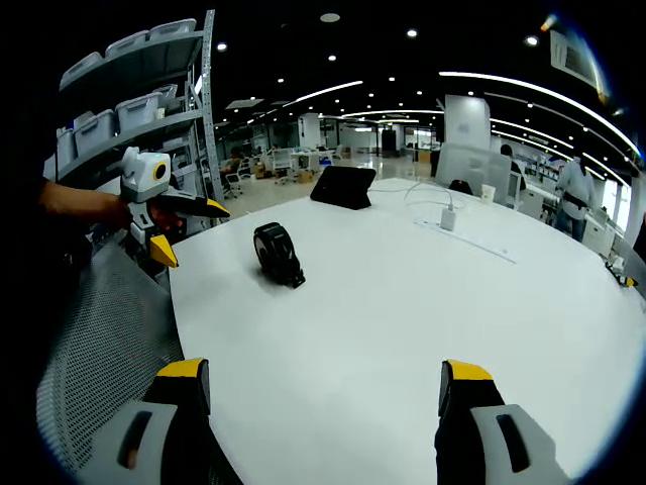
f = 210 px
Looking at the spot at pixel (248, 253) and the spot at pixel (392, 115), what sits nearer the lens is the spot at pixel (248, 253).
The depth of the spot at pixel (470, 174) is 0.91m.
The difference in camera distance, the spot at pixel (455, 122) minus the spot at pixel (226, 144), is -1.20m.
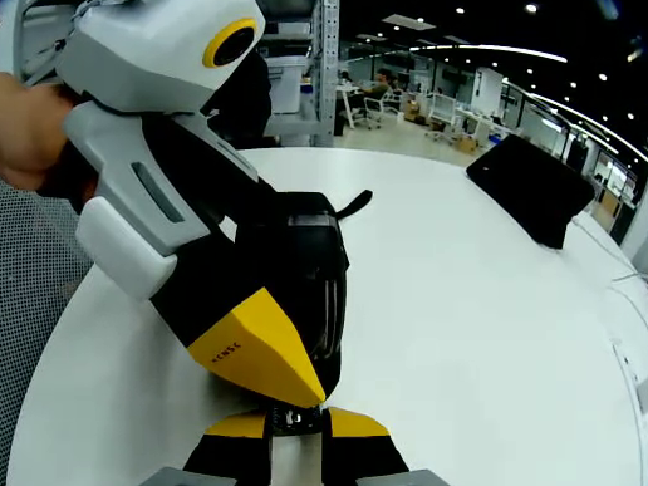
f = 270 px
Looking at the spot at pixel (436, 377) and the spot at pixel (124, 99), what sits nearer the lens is the spot at pixel (124, 99).
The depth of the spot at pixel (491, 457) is 0.09m.
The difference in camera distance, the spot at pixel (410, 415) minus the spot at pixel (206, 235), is 0.04m.
